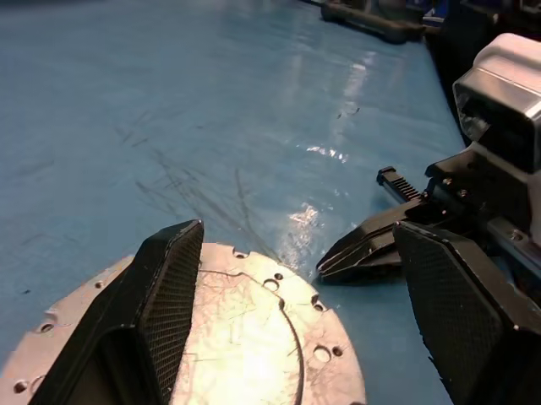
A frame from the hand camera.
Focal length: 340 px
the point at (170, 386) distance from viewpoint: 3 inches.
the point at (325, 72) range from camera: 16 inches.
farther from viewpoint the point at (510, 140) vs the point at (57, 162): The point at (57, 162).
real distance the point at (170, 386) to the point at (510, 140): 6 inches.
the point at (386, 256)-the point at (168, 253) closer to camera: The point at (168, 253).
